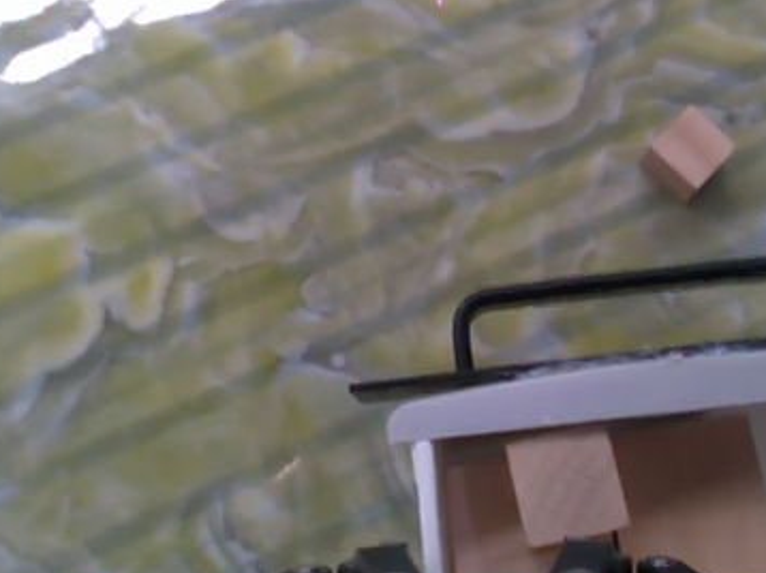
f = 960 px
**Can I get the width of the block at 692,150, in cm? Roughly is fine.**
4

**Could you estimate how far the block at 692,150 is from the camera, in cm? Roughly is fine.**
46

